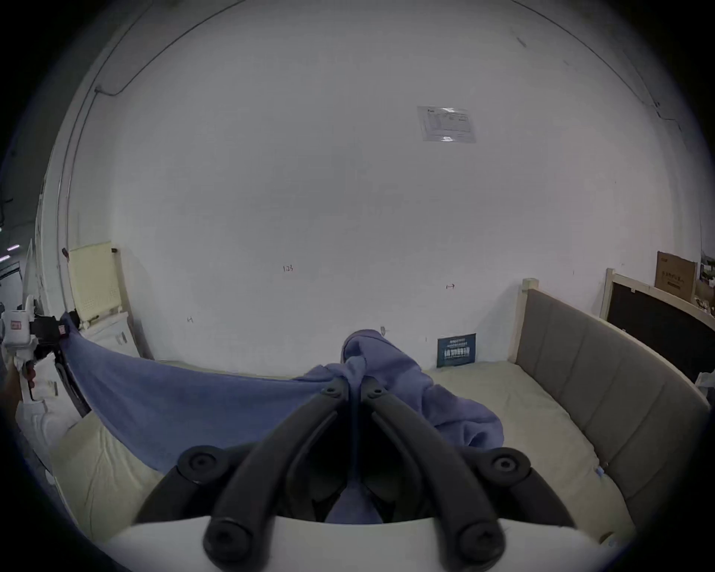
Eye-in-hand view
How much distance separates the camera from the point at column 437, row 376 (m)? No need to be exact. 0.77m
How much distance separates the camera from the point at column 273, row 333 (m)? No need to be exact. 0.86m
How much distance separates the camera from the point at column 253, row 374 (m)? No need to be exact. 0.92m
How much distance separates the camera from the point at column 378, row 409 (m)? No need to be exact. 0.08m
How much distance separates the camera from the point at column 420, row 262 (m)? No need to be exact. 0.77m
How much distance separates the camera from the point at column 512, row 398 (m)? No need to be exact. 0.52m
